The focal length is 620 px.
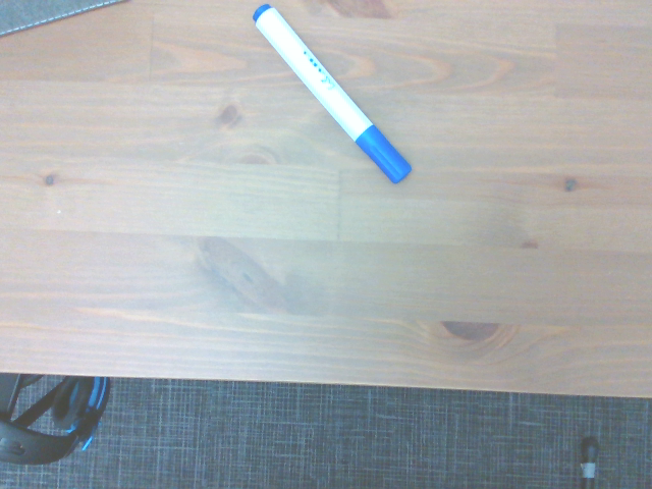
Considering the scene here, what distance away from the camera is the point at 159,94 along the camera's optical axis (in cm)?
39.0

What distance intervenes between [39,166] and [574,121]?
0.34 meters

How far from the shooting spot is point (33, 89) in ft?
1.28

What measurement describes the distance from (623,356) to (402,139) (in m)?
0.19

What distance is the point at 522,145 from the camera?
1.276 ft

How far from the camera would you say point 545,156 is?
1.275ft

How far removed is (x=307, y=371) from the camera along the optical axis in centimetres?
38.6

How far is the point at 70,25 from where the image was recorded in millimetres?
392

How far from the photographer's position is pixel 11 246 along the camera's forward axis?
389mm

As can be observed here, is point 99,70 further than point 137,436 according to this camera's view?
No

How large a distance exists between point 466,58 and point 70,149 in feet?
0.83

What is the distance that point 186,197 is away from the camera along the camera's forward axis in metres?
0.39

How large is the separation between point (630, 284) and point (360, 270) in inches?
6.56

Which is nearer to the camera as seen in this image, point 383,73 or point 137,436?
point 383,73

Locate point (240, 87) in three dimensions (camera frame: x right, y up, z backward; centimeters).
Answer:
(-5.4, 9.6, -39.0)

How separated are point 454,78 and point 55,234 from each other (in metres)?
0.27

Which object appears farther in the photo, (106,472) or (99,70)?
(106,472)

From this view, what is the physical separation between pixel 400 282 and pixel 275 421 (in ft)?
2.31

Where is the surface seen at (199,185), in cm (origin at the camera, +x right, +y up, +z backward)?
(-8.0, 3.3, -38.9)

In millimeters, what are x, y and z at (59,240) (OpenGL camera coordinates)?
(-167, -1, -388)

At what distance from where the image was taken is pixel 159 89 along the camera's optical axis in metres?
0.39
